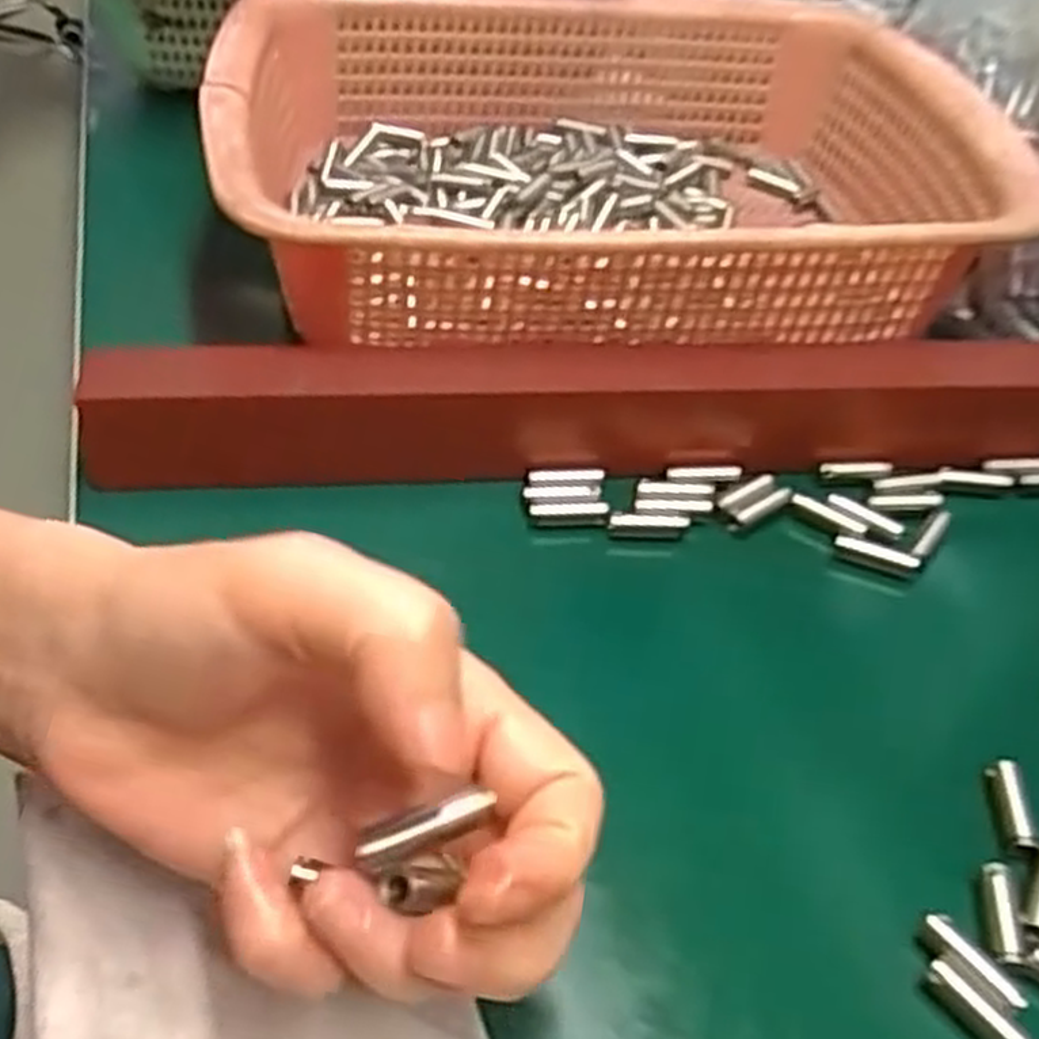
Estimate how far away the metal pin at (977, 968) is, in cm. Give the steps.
Edges: (922, 917), (1020, 1012)
True size ≈ 3.1 cm
Size in pixels = sqrt((1020 - 922)^2 + (1012 - 917)^2) = 136 px
Focal length ≈ 1060 px
Depth = focal length * true size / size in pixels = 1060 * 3.1 / 136 = 24.2 cm
